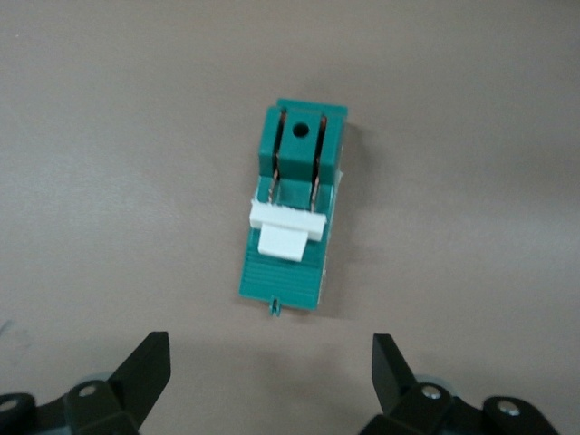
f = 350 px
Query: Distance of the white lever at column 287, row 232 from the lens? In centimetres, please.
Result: 17.9cm
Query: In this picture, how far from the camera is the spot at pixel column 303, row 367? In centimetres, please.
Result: 21.0cm
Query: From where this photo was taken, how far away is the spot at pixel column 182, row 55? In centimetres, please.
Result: 25.5cm
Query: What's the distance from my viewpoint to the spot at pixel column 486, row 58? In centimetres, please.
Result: 23.4cm
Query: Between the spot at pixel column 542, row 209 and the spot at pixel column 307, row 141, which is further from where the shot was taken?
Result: The spot at pixel column 542, row 209
